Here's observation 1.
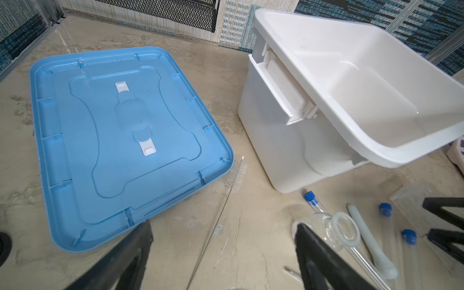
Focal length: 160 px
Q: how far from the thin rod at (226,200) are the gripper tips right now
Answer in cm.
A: 16.2 cm.
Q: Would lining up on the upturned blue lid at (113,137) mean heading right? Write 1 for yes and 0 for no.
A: 0
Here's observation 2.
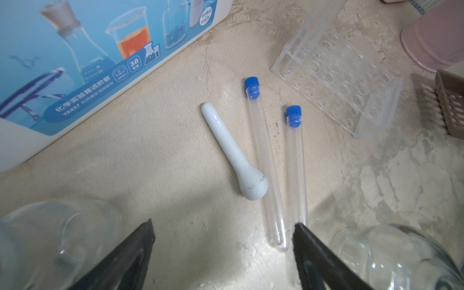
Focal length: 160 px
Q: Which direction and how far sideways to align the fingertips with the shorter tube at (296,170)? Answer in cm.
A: Right: 7.7 cm.
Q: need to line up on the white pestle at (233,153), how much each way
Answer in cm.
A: Right: 1.2 cm; up: 0.8 cm.
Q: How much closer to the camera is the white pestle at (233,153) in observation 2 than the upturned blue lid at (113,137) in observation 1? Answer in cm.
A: 10.3 cm.
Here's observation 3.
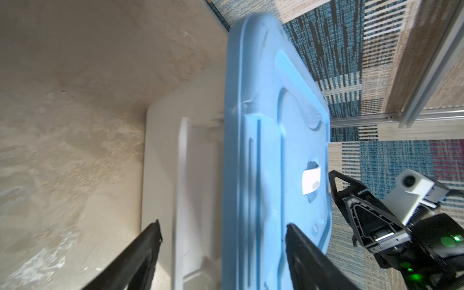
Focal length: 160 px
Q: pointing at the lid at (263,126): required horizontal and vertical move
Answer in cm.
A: Right: 2.8 cm; up: 4.8 cm.
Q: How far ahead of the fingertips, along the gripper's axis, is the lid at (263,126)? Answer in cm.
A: 3.7 cm.
